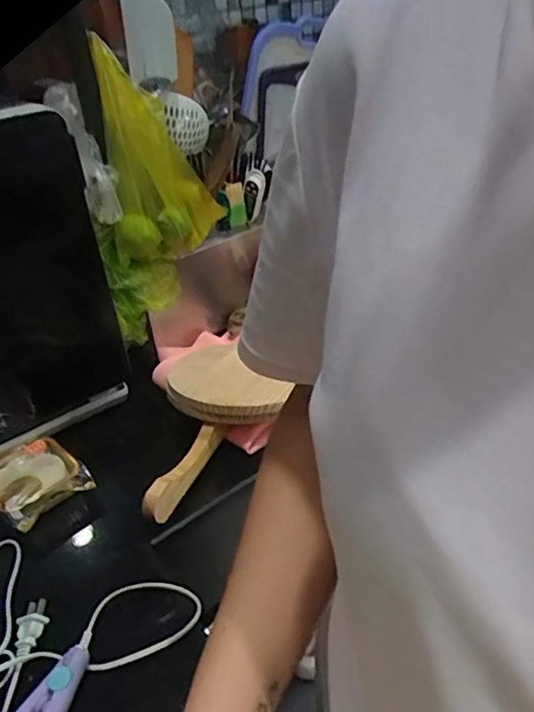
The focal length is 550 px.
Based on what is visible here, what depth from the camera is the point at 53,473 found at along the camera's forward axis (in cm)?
60.0

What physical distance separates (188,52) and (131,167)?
0.33 meters

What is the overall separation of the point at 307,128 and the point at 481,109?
8.6 cm

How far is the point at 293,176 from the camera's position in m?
0.26

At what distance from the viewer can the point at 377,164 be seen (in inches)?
8.04

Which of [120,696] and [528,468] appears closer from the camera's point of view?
[528,468]

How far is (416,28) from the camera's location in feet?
0.64

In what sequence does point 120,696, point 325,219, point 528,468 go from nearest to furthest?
point 528,468 → point 325,219 → point 120,696

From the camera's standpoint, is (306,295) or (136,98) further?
(136,98)

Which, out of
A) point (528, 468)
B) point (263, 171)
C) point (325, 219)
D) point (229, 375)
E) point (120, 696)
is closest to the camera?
point (528, 468)

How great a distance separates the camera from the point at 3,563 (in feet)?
1.83

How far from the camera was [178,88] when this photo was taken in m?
0.73

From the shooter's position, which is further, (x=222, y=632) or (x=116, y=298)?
(x=116, y=298)

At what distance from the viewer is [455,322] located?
0.17 metres

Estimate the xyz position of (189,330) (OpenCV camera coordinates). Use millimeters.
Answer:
(-120, -39, 856)

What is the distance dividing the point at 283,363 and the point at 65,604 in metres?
0.44

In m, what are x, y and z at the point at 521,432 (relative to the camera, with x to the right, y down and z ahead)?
(0.072, 0.022, 0.157)

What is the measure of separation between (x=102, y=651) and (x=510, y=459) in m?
0.42

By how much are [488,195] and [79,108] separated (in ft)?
1.70

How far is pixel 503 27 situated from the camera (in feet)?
0.57

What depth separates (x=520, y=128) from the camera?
16.6 centimetres

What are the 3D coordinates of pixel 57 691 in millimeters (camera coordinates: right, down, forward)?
(-158, 253, 418)

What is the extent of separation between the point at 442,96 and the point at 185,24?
80.5 centimetres
